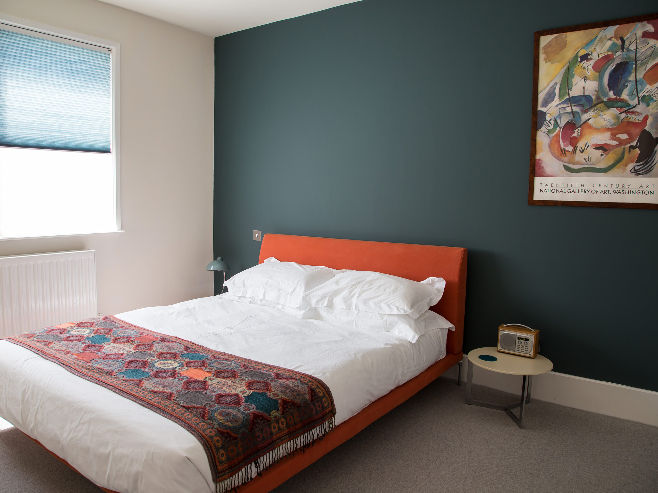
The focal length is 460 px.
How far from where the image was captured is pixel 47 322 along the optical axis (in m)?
3.40

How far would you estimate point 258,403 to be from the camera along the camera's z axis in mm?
1810

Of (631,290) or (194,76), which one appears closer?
(631,290)

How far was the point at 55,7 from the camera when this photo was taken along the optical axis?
132 inches

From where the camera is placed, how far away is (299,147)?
4042 millimetres

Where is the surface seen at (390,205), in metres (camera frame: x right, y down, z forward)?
(0.47, -0.32, 3.55)

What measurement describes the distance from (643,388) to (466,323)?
42.0 inches

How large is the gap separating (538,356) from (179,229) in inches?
127

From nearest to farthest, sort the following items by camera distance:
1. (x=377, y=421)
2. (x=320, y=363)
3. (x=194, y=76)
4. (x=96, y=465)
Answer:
1. (x=96, y=465)
2. (x=320, y=363)
3. (x=377, y=421)
4. (x=194, y=76)

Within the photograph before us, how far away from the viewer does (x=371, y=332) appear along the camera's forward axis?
112 inches

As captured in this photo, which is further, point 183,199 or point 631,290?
point 183,199

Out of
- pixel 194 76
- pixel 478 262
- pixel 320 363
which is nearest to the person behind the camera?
pixel 320 363

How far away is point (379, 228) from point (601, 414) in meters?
1.88

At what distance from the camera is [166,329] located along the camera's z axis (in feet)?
9.08

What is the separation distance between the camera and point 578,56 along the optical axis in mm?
2778

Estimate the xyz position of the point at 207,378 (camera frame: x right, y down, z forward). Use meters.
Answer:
(-0.54, 0.58, 2.03)

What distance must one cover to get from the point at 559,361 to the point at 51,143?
3.90m

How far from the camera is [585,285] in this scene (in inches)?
112

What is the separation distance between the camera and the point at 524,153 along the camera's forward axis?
2988 mm

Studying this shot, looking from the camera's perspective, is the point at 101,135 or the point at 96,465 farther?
the point at 101,135

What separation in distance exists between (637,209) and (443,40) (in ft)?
5.43

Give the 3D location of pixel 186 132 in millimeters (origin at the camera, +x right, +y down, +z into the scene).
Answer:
(-1349, -1076, 4348)

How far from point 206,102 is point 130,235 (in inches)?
60.0
